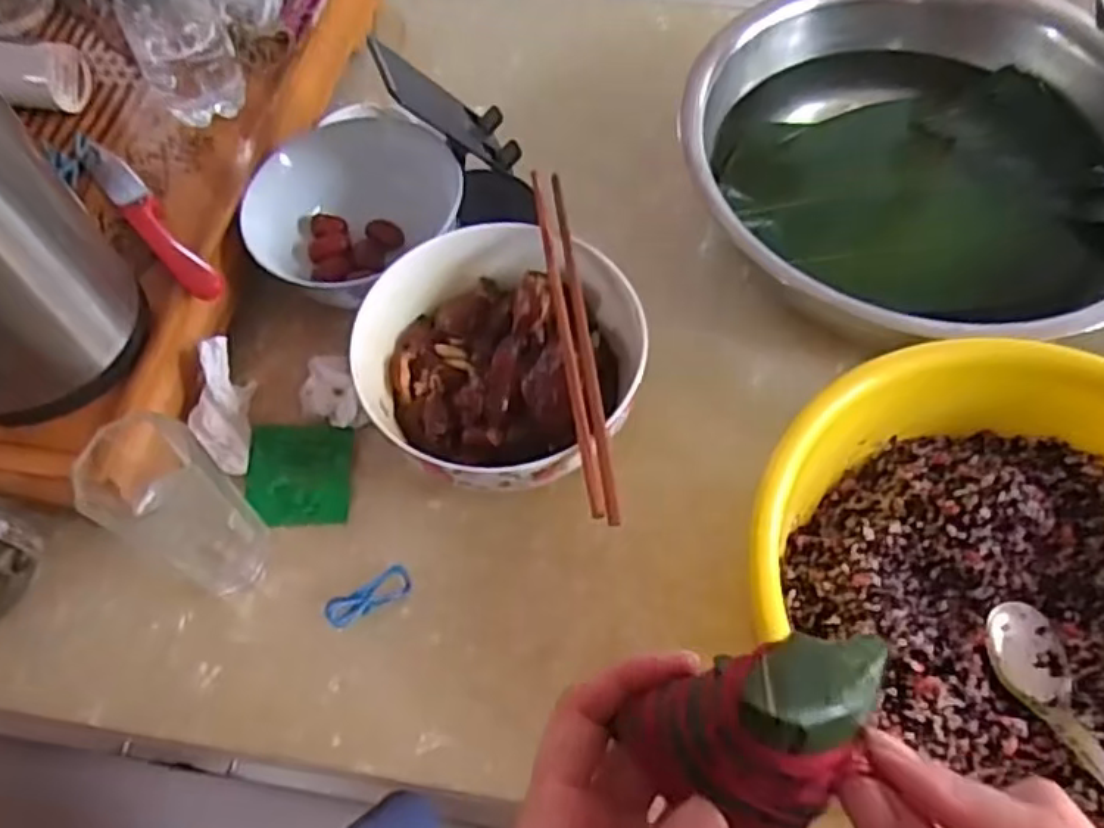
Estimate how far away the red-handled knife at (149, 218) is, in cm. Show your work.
Edge pixels: (81, 137), (215, 298)
Actual size parallel to the image plane ≈ 14.1 cm
Size in the image = √((215 - 81)² + (298 - 137)²) = 209 px
Focal length ≈ 850 px
Depth = focal length · actual size / size in the image = 850 · 14.1 / 209 = 57.3 cm
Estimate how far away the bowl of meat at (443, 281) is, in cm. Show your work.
Edge pixels: (349, 356), (649, 356)
Actual size parallel to the image plane ≈ 19.0 cm
Size in the image = 649 - 349 = 300 px
Depth = focal length · actual size / size in the image = 850 · 19.0 / 300 = 53.8 cm
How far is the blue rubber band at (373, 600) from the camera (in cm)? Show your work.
Edge pixels: (327, 620), (409, 574)
Actual size parallel to the image plane ≈ 5.7 cm
Size in the image = √((409 - 327)² + (620 - 574)²) = 94 px
Depth = focal length · actual size / size in the image = 850 · 5.7 / 94 = 51.5 cm
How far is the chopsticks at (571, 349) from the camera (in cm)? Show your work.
Edge pixels: (546, 180), (608, 525)
Actual size parallel to the image plane ≈ 20.3 cm
Size in the image = √((608 - 546)² + (525 - 180)²) = 351 px
Depth = focal length · actual size / size in the image = 850 · 20.3 / 351 = 49.2 cm
